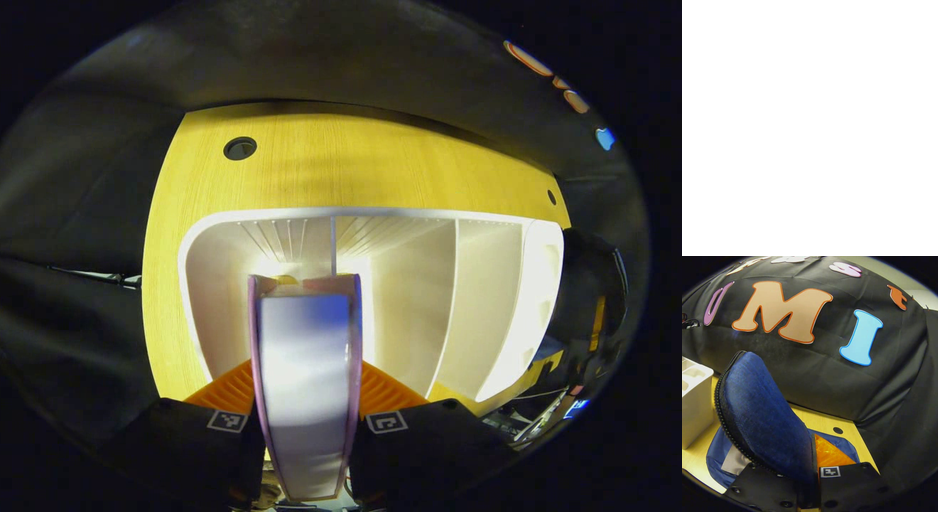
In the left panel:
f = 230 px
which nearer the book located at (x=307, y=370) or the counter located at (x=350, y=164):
the book
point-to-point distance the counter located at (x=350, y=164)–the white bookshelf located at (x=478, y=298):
283 millimeters
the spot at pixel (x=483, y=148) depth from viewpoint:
419 millimeters
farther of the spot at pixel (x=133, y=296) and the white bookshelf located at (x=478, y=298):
the spot at pixel (x=133, y=296)
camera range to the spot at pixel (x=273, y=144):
314 millimeters
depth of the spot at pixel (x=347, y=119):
351 millimeters
